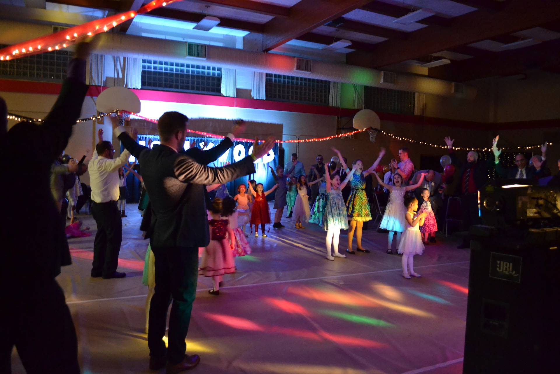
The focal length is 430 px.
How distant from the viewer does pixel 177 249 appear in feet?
8.59

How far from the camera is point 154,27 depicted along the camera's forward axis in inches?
487

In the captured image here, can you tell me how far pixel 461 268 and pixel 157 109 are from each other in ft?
32.1

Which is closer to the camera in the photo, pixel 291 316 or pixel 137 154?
pixel 137 154

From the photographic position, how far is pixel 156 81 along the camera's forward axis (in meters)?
12.8

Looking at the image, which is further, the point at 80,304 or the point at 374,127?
the point at 374,127

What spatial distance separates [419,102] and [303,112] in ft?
17.2

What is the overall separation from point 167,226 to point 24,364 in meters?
1.20

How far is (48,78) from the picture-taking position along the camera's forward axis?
37.9ft

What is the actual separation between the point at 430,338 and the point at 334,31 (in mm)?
10550

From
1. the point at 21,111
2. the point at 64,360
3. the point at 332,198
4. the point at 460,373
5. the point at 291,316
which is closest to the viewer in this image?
the point at 64,360

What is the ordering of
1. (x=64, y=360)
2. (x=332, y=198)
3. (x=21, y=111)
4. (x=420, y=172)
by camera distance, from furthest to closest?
1. (x=21, y=111)
2. (x=420, y=172)
3. (x=332, y=198)
4. (x=64, y=360)

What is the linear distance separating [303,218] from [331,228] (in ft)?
10.5

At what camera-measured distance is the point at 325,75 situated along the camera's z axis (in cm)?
1295

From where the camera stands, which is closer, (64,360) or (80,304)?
(64,360)

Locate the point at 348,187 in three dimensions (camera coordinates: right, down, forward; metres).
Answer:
(1.62, 0.01, 10.08)

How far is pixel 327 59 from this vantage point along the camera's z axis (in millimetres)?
14867

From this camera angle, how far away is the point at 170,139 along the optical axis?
106 inches

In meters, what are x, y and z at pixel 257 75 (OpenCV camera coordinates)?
(-0.73, -3.67, 14.02)

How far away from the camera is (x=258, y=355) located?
310 centimetres

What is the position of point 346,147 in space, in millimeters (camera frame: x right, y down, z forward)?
(2450, -1455, 15773)

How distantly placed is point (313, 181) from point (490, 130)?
12.2 meters

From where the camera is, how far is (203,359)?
118 inches
